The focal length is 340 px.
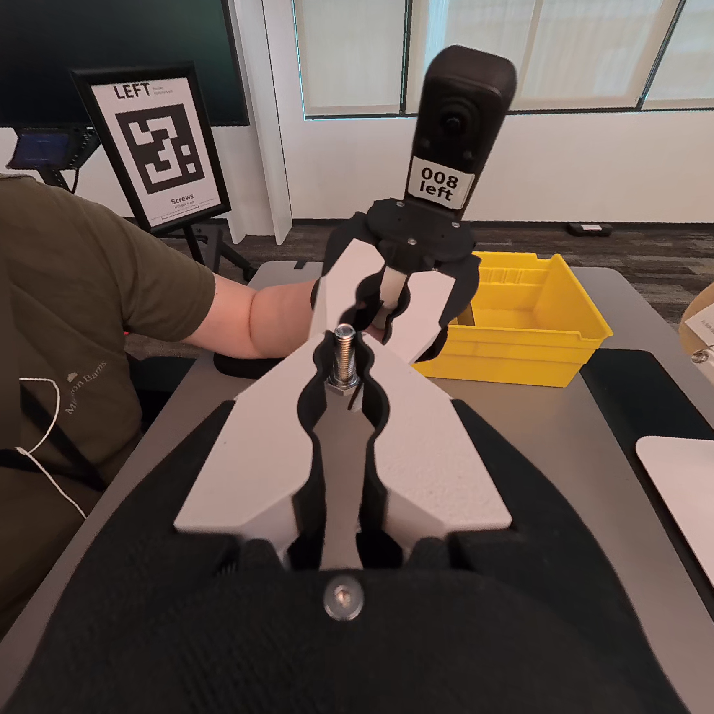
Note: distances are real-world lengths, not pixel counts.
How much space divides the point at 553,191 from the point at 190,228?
108.12 inches

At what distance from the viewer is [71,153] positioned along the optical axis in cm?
131.5

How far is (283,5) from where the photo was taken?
6.887 ft

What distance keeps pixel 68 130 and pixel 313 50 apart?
5.611ft

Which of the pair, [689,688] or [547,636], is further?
[689,688]

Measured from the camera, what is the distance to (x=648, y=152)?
2.419 m

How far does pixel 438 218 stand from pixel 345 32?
2.814 m

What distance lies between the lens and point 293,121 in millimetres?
2472

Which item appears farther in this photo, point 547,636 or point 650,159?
point 650,159

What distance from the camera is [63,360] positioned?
326 millimetres

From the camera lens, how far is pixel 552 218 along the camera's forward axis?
2.739 m

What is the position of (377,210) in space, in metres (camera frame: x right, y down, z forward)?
(0.013, -0.096, 0.224)

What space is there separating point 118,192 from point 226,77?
7.089 feet

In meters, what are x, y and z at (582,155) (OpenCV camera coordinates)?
(1.599, -1.433, 2.466)

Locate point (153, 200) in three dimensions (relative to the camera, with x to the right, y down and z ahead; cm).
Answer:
(-47.2, -36.2, 77.6)

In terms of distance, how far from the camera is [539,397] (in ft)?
1.503

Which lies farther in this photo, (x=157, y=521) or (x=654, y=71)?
(x=654, y=71)

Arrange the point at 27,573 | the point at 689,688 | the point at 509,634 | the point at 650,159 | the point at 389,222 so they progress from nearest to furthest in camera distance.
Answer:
the point at 509,634 → the point at 389,222 → the point at 689,688 → the point at 27,573 → the point at 650,159

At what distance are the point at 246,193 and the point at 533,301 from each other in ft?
8.470

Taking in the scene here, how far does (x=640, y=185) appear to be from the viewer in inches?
100.33

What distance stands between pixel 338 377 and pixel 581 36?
3.117 m

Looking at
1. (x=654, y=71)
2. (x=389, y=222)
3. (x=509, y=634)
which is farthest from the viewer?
(x=654, y=71)

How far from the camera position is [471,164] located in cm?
19.7
